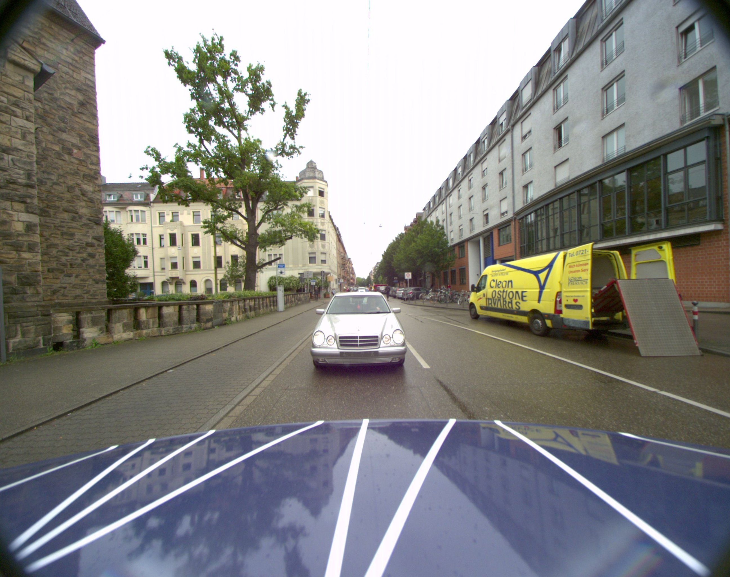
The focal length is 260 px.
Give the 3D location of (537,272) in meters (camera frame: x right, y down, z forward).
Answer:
(5.17, -0.56, 7.76)

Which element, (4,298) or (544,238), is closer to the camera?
(4,298)

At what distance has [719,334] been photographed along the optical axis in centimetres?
690

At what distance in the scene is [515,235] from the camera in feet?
76.4

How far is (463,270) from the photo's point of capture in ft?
117

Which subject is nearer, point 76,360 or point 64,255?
point 76,360

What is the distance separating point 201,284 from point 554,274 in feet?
150

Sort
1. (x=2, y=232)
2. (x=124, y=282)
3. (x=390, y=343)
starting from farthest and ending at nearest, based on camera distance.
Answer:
(x=124, y=282) > (x=2, y=232) > (x=390, y=343)

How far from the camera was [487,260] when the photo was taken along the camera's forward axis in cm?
3031

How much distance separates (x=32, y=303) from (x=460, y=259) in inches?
1487

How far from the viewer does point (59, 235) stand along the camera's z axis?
8.40 m

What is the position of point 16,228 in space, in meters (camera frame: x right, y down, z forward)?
(-7.78, -1.39, 5.70)

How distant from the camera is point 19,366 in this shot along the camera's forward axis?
5494mm

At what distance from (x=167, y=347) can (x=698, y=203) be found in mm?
19975

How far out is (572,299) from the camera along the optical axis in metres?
6.38

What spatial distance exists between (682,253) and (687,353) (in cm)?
995

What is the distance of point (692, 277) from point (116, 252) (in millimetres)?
26763

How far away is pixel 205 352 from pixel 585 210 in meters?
23.9

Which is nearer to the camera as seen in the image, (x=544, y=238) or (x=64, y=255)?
(x=64, y=255)

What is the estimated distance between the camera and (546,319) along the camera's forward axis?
7216 millimetres

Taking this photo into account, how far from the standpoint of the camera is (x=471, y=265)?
3395 centimetres

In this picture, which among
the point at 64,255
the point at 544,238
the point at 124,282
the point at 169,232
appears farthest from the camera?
the point at 169,232

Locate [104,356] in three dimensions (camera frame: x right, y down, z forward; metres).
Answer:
(-6.48, 1.62, 6.33)
